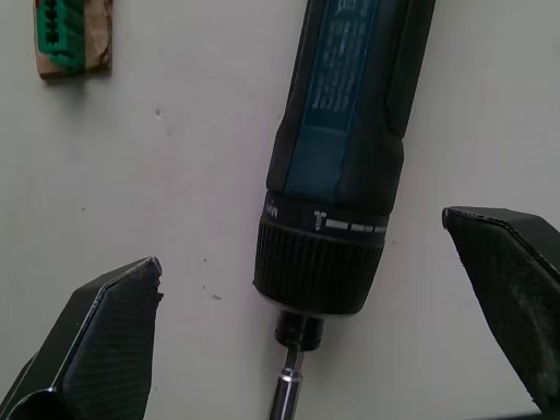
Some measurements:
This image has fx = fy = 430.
* **the spot at pixel (412, 123) depth value:** 135 millimeters
* **the spot at pixel (207, 100) depth value:** 141 millimeters
* **the spot at pixel (357, 378) depth value:** 145 millimeters
* **the spot at pixel (93, 110) depth value:** 144 millimeters
* **the spot at pixel (517, 213) depth value:** 85 millimeters
